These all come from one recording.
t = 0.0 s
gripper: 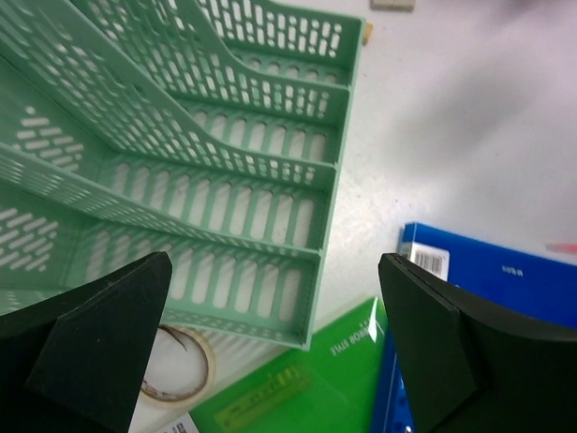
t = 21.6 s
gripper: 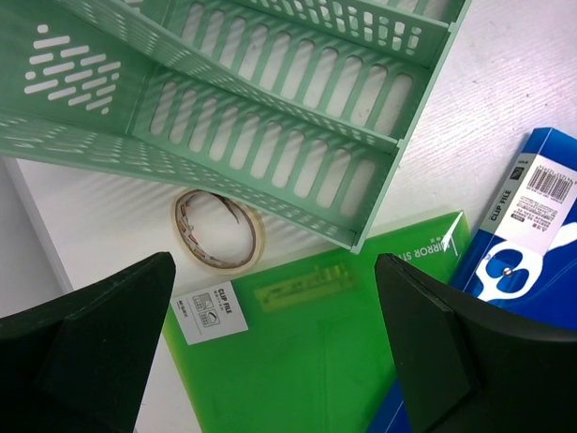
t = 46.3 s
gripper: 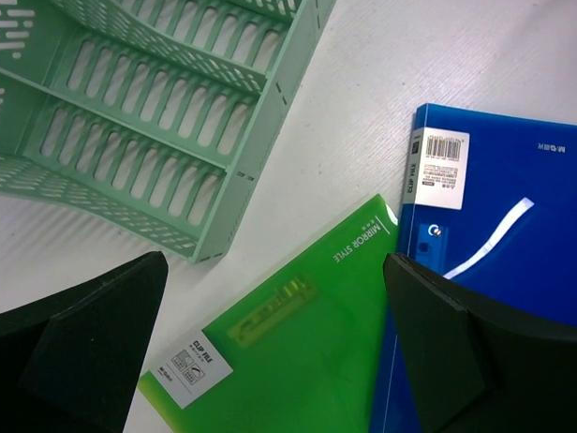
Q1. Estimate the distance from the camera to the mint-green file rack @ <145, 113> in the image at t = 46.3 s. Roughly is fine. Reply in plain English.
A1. From where the picture was taken, the mint-green file rack @ <145, 113> in the image at t = 46.3 s is about 0.39m away.

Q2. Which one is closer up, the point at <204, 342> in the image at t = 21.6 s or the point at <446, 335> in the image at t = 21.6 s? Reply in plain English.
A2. Between the point at <446, 335> in the image at t = 21.6 s and the point at <204, 342> in the image at t = 21.6 s, the nearer to the camera turns out to be the point at <446, 335> in the image at t = 21.6 s.

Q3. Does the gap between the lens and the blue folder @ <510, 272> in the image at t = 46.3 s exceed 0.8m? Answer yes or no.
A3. No

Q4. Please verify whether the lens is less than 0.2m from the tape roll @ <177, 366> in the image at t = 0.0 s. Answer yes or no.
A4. No

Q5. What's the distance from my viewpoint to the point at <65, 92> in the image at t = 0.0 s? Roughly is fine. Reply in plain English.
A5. The camera is separated from the point at <65, 92> in the image at t = 0.0 s by 0.29m.

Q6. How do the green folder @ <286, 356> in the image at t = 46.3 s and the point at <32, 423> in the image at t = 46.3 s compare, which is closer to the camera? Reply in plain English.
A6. The green folder @ <286, 356> in the image at t = 46.3 s and the point at <32, 423> in the image at t = 46.3 s differ in depth, and the closer of them is the point at <32, 423> in the image at t = 46.3 s.

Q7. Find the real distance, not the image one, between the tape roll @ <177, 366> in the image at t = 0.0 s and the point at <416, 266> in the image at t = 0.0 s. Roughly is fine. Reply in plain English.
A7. Straight-line distance, the tape roll @ <177, 366> in the image at t = 0.0 s to the point at <416, 266> in the image at t = 0.0 s: 0.33m.

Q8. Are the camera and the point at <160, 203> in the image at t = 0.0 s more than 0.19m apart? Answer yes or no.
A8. Yes

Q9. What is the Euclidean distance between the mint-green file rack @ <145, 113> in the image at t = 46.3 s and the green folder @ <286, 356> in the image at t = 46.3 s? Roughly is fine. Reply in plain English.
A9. In the real scene, the mint-green file rack @ <145, 113> in the image at t = 46.3 s and the green folder @ <286, 356> in the image at t = 46.3 s are separated by 0.29m, point to point.

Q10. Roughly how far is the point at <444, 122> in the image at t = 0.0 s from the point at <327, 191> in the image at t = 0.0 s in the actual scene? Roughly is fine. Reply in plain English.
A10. The segment joining the point at <444, 122> in the image at t = 0.0 s and the point at <327, 191> in the image at t = 0.0 s has a length of 0.18m.

